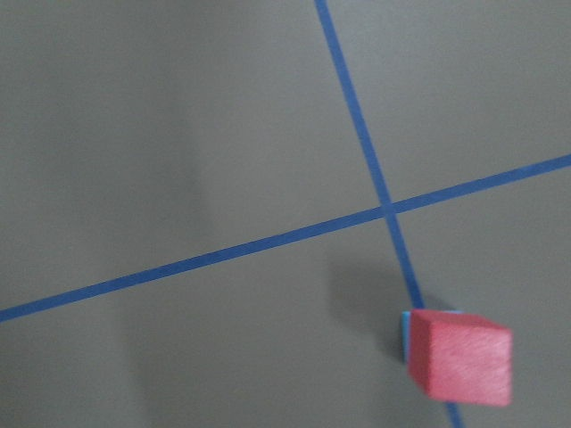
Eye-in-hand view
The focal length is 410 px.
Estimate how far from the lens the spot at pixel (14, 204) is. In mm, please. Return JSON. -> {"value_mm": 377}
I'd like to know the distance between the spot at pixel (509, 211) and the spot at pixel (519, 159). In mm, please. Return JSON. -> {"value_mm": 47}
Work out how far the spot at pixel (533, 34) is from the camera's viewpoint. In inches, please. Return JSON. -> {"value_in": 14.3}
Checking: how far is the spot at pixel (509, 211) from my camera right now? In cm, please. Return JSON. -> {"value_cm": 35.9}
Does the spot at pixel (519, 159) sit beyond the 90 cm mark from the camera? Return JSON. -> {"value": false}
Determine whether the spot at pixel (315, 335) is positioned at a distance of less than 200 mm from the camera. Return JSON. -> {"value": false}
